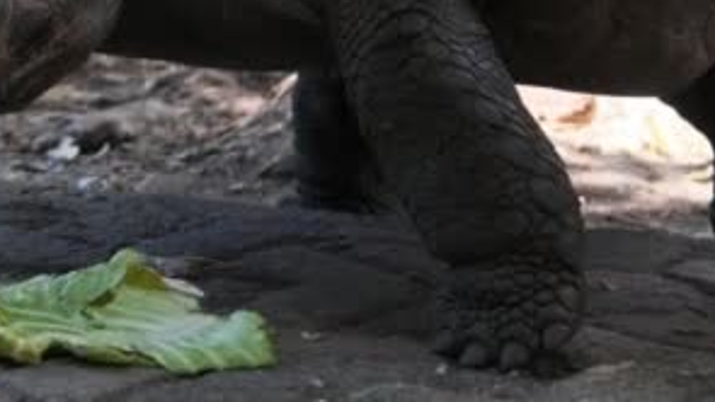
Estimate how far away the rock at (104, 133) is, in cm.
502.3
